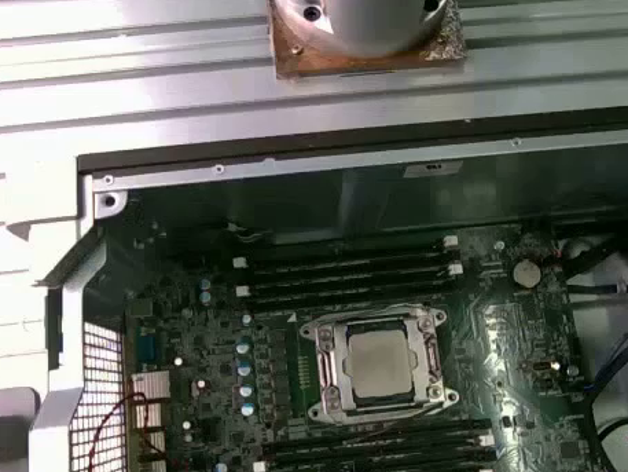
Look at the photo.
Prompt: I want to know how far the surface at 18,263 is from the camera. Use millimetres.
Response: 372 mm

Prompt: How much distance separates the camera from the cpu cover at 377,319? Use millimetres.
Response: 375 mm

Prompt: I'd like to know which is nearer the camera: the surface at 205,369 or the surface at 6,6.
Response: the surface at 6,6

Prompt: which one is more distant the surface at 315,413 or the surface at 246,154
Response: the surface at 315,413

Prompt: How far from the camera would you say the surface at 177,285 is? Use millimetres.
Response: 384 mm

